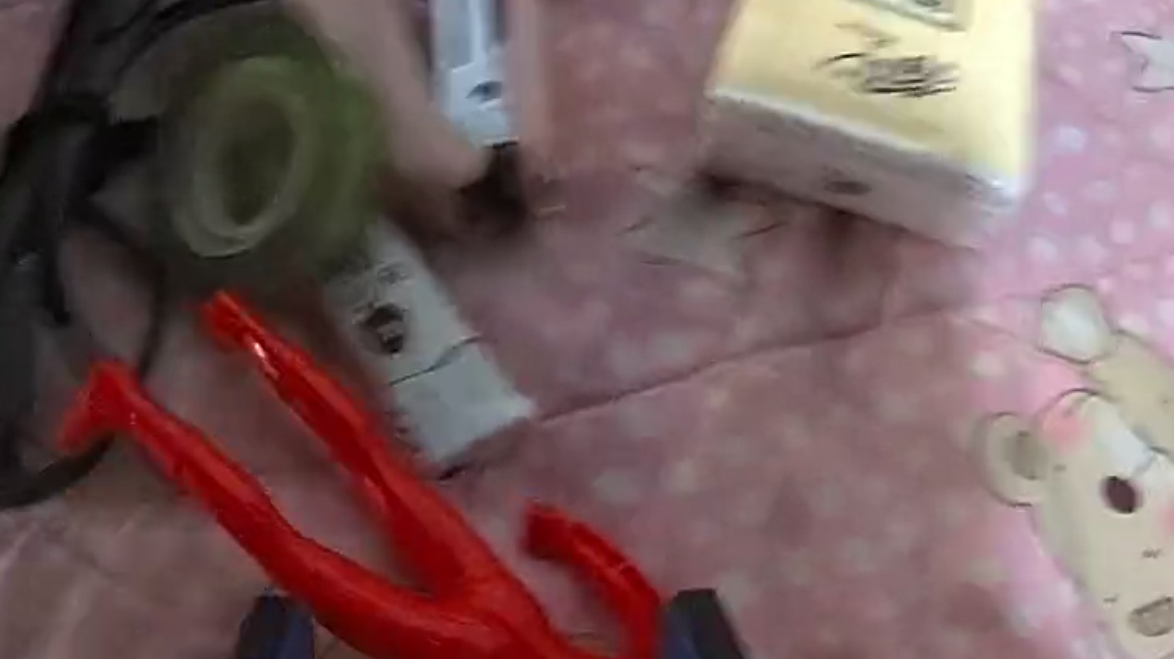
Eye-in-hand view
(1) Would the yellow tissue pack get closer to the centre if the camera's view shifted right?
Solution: yes
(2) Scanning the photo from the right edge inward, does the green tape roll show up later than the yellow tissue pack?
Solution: yes
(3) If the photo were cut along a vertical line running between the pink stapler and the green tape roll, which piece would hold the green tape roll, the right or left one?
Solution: left
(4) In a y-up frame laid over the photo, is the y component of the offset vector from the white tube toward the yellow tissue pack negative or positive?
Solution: positive
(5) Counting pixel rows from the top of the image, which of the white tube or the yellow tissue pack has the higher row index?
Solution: the white tube
